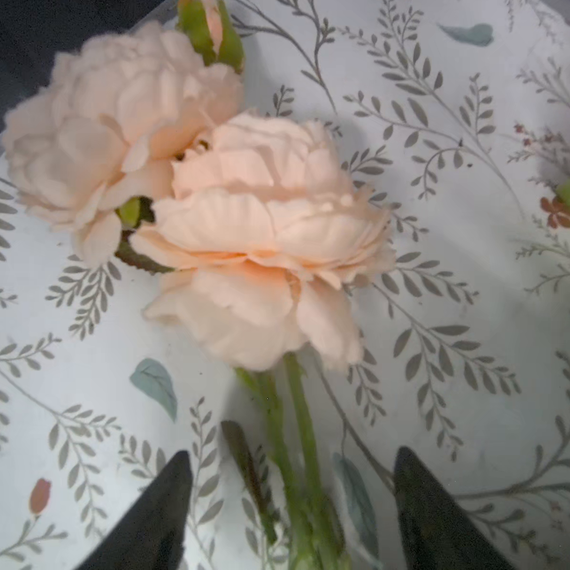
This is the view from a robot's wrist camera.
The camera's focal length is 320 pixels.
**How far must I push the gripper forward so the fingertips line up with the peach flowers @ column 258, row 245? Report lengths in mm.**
12 millimetres.

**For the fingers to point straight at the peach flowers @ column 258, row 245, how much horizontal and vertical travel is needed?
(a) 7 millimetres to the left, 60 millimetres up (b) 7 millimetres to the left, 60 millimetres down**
a

